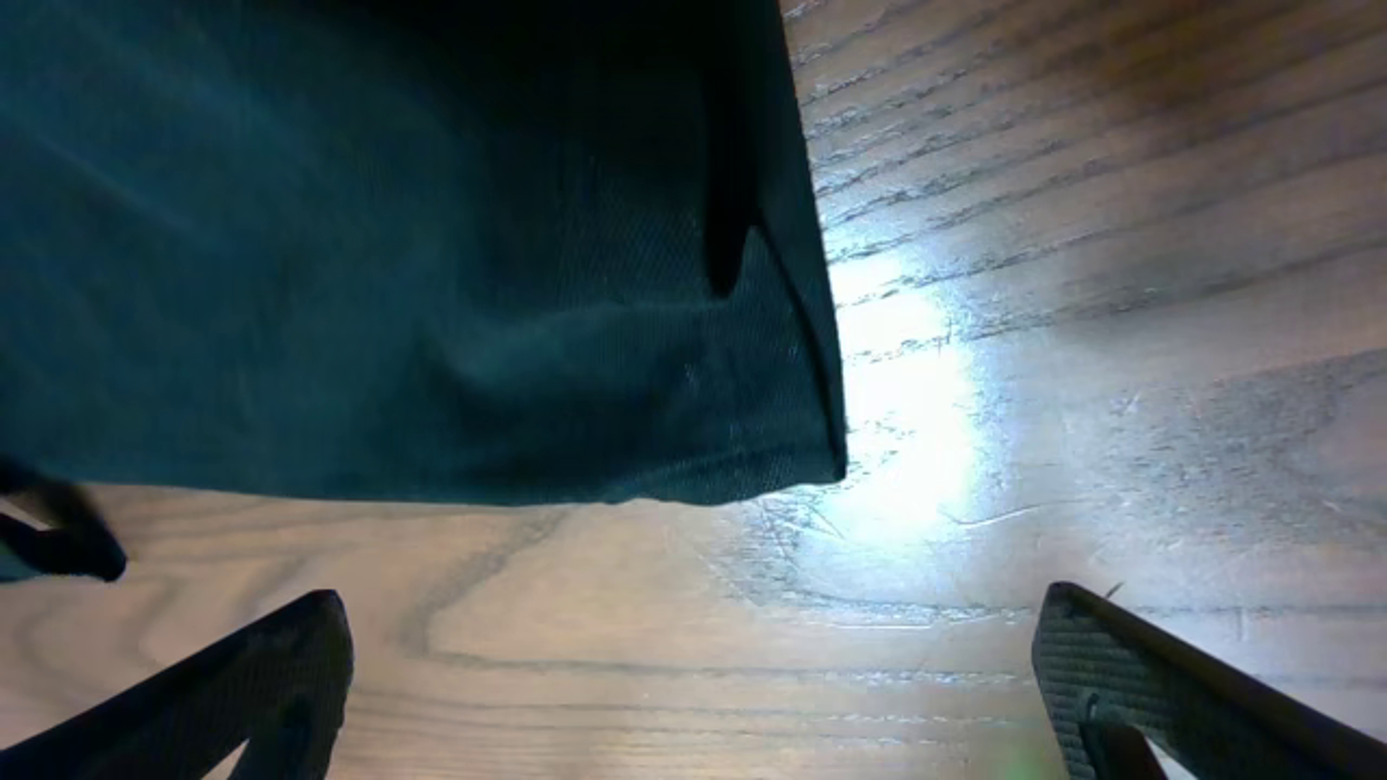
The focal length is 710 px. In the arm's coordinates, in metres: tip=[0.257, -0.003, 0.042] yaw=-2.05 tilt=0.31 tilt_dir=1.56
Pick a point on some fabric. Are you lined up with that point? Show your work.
Fabric: pixel (412, 250)
Going straight down, the gripper lands at: (765, 419)
Offset right in the image: about -0.075 m
Offset up in the image: about 0.027 m
Image right, in the arm's axes = (cos(yaw), sin(yaw)) = (cos(-2.05), sin(-2.05)) = (-0.461, -0.887)
Image up, in the arm's axes = (-sin(yaw), cos(yaw)) = (0.887, -0.461)
Move = offset right * image right + offset up * image up = -0.075 * (-0.461, -0.887) + 0.027 * (0.887, -0.461) = (0.059, 0.054) m
Goal = tip + move = (0.257, -0.003) + (0.059, 0.054) = (0.316, 0.051) m
Length of the move = sqrt(0.059^2 + 0.054^2) = 0.080 m
Lined up (within 0.02 m)? 0.080 >= 0.02, so no
